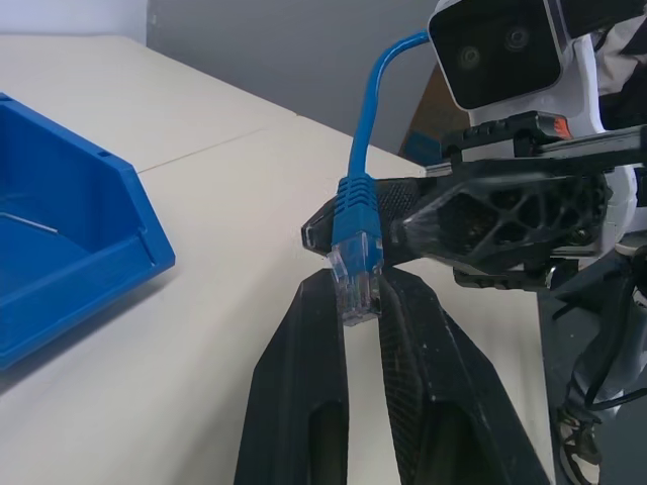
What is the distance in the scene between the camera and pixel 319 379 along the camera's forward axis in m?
0.06

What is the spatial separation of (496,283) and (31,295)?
0.18 meters

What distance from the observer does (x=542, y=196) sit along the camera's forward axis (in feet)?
0.36

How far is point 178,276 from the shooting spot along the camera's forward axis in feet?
0.85

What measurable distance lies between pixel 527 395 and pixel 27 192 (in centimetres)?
36.8

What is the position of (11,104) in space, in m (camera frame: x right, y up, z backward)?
(-0.192, 0.086, -0.242)

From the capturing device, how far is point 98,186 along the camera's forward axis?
8.86 inches

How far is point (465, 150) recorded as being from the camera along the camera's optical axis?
14.4 cm

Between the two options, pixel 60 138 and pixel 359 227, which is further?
pixel 60 138

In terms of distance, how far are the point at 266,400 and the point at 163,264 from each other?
185mm

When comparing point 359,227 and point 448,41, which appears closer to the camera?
point 359,227

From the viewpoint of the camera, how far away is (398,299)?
76 mm

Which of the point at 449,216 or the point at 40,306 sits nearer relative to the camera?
the point at 449,216

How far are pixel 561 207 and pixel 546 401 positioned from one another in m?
0.22

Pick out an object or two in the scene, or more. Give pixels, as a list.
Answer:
- blue cable (356, 216)

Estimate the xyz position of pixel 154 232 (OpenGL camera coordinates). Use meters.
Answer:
(-0.094, 0.006, -0.221)

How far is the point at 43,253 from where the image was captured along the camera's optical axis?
0.809 feet

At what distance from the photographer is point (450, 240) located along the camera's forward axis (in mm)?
103
